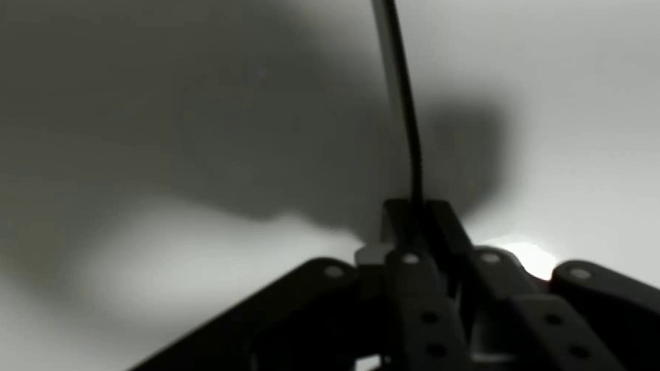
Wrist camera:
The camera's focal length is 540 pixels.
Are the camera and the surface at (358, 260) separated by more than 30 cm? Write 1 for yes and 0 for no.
0
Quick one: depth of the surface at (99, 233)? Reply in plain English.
Roughly 17.6 cm.
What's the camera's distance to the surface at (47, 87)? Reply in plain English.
Roughly 16.6 cm.
